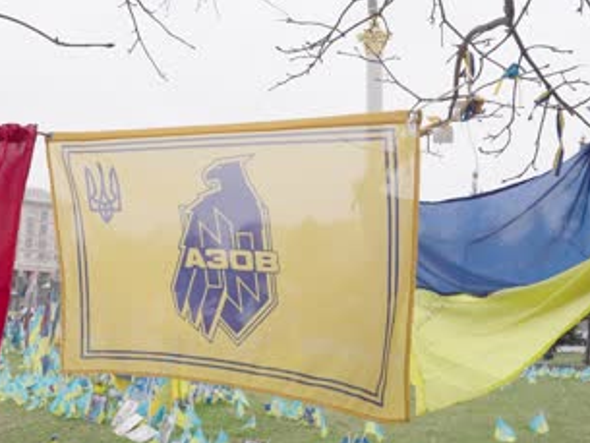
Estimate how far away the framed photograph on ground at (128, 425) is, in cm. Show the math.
Endpoints: (116, 434), (140, 415)
Real size ≈ 37.9 cm
Apparent size = √((140 − 116)² + (434 − 415)²) = 31 px
Focal length ≈ 700 px
Depth = focal length × real size ÷ apparent size = 700 × 37.9 ÷ 31 = 855.8 cm
